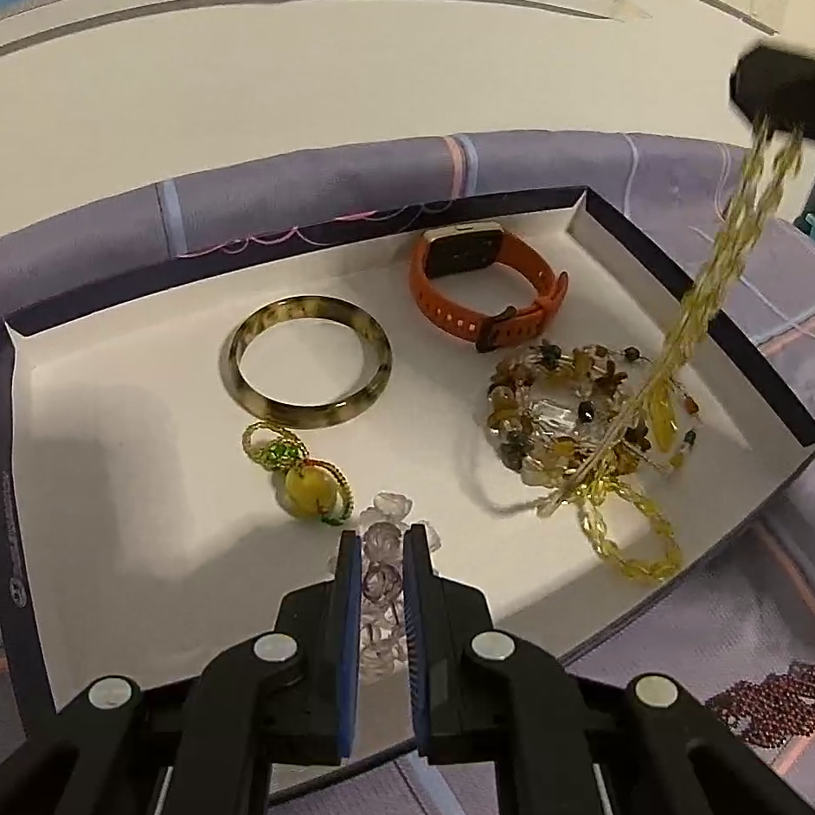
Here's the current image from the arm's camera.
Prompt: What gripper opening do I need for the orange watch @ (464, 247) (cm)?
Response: 6.6

